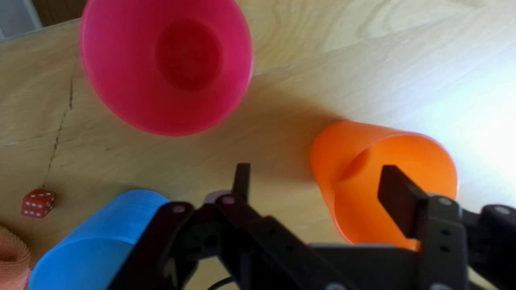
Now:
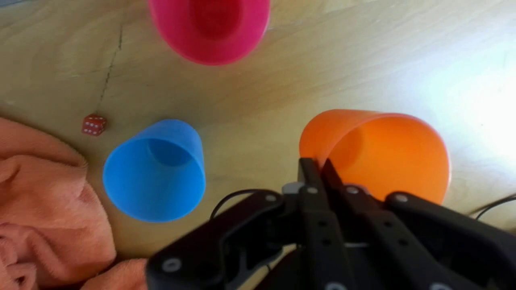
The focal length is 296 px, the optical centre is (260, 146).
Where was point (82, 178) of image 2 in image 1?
[22, 273]
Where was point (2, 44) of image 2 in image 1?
out of view
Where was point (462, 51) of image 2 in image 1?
[491, 89]
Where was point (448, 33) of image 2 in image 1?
[472, 68]
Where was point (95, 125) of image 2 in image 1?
[38, 205]
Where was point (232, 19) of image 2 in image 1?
[211, 66]
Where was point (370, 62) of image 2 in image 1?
[382, 107]
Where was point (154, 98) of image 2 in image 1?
[117, 165]
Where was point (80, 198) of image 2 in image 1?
out of view
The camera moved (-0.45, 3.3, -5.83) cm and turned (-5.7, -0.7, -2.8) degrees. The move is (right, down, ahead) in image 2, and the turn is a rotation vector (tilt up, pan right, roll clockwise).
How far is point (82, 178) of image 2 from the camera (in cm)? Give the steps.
In image 1: (22, 273)
Lens distortion: small
With the camera's turn undone = (22, 273) rotated by (5.7, 0.7, 2.8) degrees = (31, 227)
Parallax in x = 31 - 82 = -51 px
Pixels from centre = 31 - 260 = -229 px
Depth = (focal length · move right - pixels from centre · move ahead) / parallax = (296 · (-0.45) - (-229) · (-5.83)) / (-51) = (-133.2 - 1335.07) / (-51) = -1468.27 / (-51) = 28.8 cm
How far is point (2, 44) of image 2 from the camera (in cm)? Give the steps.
In image 1: out of view, so can't triangulate
Depth by eye ≈ 25.9 cm
